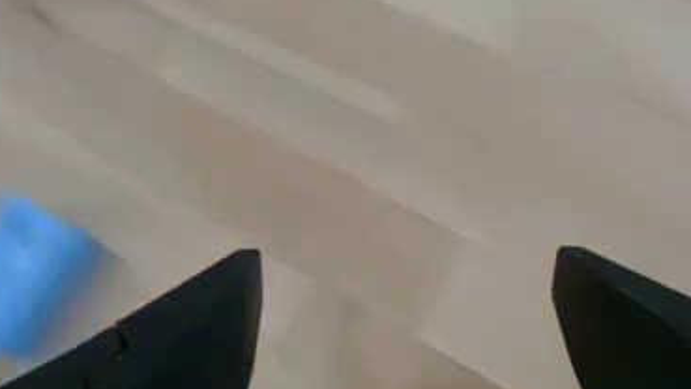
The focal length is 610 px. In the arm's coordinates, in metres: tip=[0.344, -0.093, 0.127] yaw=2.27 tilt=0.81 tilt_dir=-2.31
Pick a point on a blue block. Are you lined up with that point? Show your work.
Blue block: pixel (6, 281)
Spot straight below the gripper: (437, 377)
Offset right in the picture ≈ -0.168 m
Offset up in the picture ≈ 0.034 m
Picture right, in the arm's axes = (cos(yaw), sin(yaw)) = (cos(2.27), sin(2.27)) = (-0.644, 0.765)
Picture up, in the arm's axes = (-sin(yaw), cos(yaw)) = (-0.765, -0.644)
Move = offset right × picture right + offset up × picture up = -0.168 × (-0.644, 0.765) + 0.034 × (-0.765, -0.644) = (0.082, -0.150) m
Target = tip + move = (0.344, -0.093) + (0.082, -0.150) = (0.426, -0.243) m
Length of the move = √(0.082² + (-0.150)²) = 0.171 m
Lined up (within 0.02 m)? 0.171 ≥ 0.02, so no
